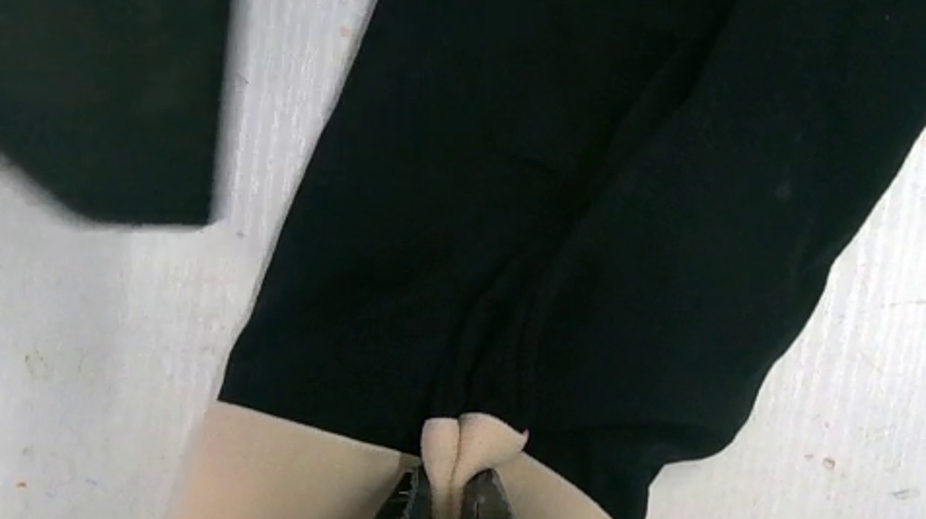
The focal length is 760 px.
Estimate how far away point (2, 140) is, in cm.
14.0
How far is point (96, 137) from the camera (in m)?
0.143
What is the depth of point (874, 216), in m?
0.178
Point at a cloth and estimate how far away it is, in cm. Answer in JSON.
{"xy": [633, 102], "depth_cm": 16.2}
